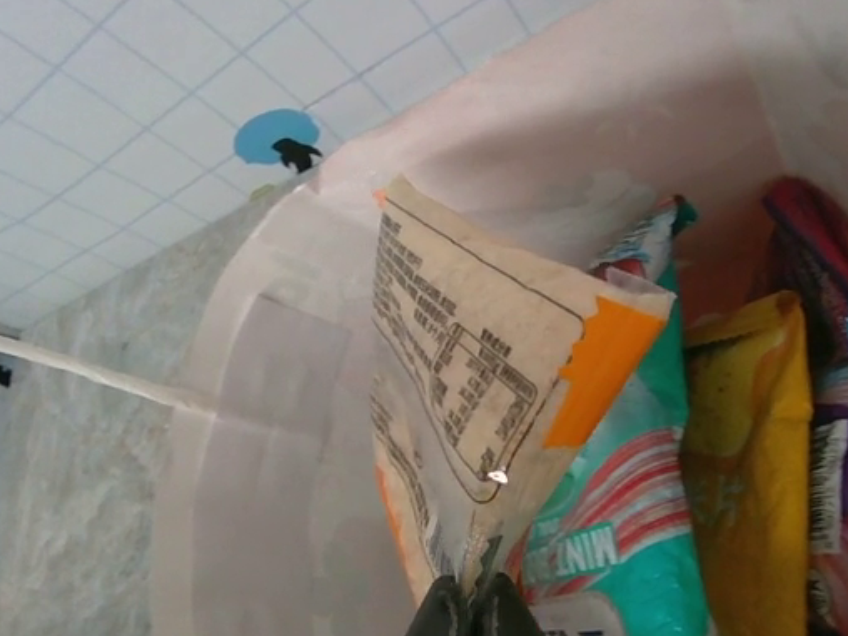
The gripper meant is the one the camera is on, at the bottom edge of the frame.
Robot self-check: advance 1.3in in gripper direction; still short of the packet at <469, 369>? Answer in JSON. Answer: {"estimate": false}
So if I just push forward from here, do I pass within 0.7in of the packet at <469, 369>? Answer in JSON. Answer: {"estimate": false}
